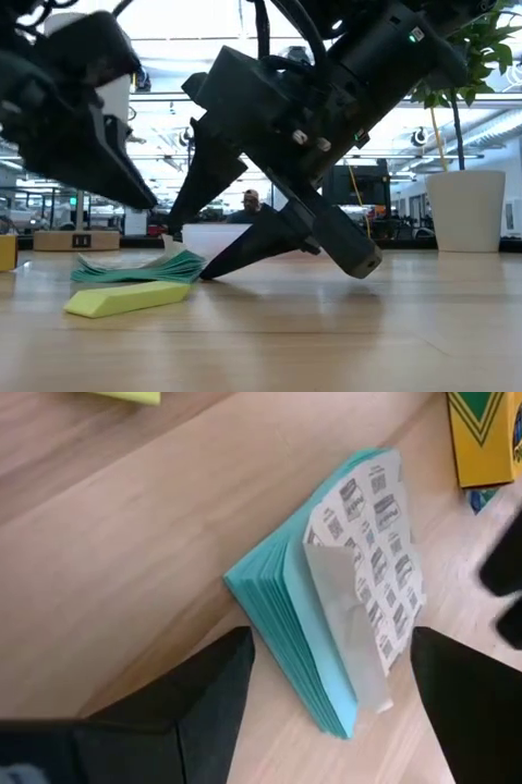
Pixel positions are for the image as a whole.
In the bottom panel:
Alignment to the yellow-green crayon box @ (495, 425), two components please: lateral and vertical. Answer: Right 8.8 cm and up 6.1 cm
